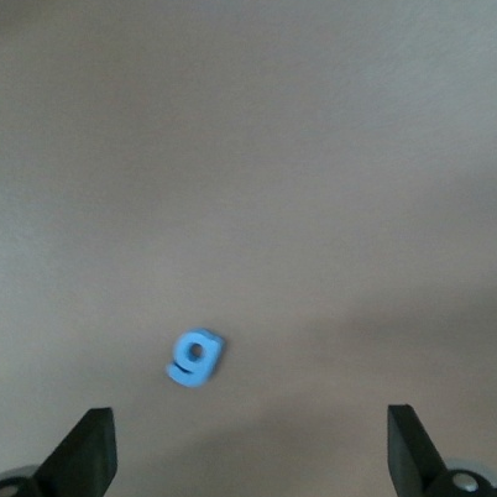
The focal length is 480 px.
Query: What is the depth value of the blue letter at column 197, row 350?
Options: 41.9 centimeters | 27.9 centimeters
Result: 27.9 centimeters
Query: I'm curious how wide the blue letter at column 197, row 350 is.
Result: 2.5 centimeters
